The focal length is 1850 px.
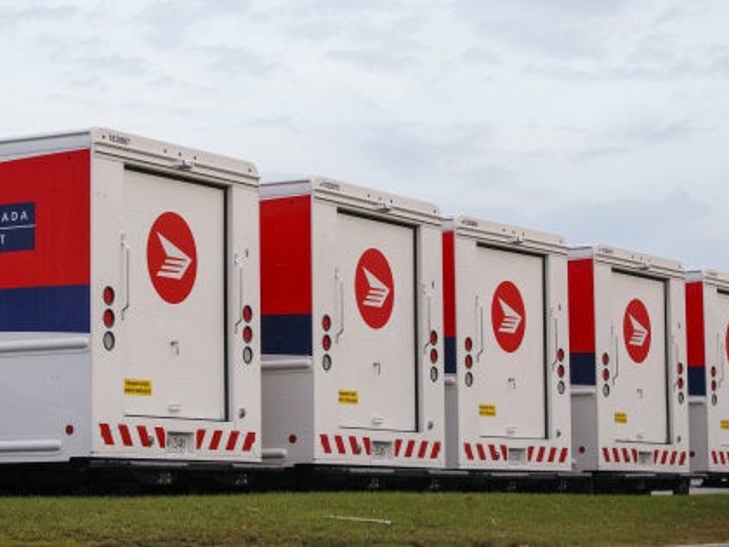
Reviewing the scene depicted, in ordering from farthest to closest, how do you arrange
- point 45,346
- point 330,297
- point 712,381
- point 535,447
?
point 712,381 → point 535,447 → point 330,297 → point 45,346

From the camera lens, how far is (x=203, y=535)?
13.5 metres

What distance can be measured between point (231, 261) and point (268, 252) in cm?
152

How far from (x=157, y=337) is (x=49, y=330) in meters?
1.19

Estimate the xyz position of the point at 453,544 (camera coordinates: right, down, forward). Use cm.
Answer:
(68, 207, 1415)

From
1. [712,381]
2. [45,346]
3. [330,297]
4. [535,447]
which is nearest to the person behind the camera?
[45,346]

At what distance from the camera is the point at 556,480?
24019mm

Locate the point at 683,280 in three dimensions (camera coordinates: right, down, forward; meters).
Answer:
(4.54, 0.10, 26.39)

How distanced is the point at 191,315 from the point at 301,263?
75.9 inches

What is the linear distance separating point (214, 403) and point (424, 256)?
405cm

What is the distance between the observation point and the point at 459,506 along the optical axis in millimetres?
17070

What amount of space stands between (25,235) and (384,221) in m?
5.15

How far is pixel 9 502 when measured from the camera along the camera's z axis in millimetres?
15283

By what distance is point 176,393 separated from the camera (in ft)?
57.4

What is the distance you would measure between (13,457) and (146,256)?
2216 mm

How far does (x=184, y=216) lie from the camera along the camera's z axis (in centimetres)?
1774

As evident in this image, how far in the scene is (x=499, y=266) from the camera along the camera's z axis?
74.5 ft

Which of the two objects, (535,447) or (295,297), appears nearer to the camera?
(295,297)

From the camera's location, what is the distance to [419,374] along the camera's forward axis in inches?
820

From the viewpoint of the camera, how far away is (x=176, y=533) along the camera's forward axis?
44.4ft

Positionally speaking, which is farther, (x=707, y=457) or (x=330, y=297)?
(x=707, y=457)

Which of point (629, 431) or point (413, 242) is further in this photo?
point (629, 431)

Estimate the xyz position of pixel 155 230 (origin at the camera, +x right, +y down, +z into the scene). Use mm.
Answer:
(-1962, -407, 17330)
